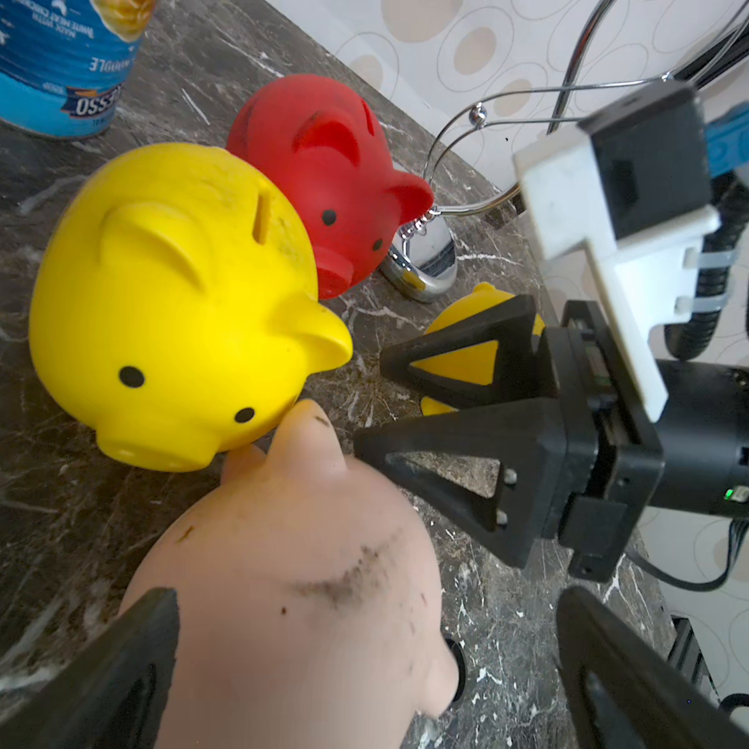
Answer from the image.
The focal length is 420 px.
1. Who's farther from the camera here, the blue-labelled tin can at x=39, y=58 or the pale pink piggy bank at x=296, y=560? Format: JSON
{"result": "blue-labelled tin can"}
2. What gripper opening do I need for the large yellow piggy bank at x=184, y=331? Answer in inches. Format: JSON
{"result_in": 3.9}
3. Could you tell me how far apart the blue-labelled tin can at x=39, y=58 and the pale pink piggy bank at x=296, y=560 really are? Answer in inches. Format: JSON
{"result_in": 8.5}
